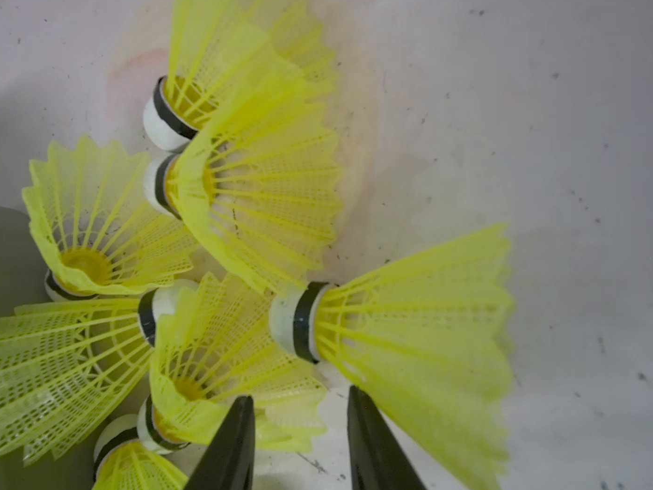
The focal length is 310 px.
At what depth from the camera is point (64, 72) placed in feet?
0.528

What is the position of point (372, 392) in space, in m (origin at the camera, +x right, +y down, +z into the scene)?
(0.013, 0.042, 0.099)

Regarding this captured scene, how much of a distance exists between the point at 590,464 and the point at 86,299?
193 mm

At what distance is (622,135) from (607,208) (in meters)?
0.021

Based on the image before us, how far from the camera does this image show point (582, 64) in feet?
0.348

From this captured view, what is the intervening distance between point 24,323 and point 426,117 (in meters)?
0.175

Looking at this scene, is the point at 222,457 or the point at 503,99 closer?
the point at 222,457

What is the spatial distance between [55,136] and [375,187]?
18.4 centimetres

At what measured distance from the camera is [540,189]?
0.111m

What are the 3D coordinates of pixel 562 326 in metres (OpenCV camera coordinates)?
(0.076, 0.025, 0.111)

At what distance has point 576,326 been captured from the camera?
11.0 centimetres

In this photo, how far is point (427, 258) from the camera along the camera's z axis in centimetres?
11.9

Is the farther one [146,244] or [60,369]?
[146,244]

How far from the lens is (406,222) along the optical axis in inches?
4.77

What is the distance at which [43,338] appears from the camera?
112 millimetres

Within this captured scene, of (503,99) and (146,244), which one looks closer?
(503,99)

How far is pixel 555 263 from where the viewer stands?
0.364 feet

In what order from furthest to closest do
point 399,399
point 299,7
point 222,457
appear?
point 299,7
point 399,399
point 222,457

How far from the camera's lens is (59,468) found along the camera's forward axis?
121 mm

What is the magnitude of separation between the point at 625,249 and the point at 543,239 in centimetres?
2.1

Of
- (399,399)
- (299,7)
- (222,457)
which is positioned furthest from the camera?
(299,7)

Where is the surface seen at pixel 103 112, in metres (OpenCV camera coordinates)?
(-0.120, -0.066, 0.155)

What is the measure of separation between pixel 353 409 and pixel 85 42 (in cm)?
21.3
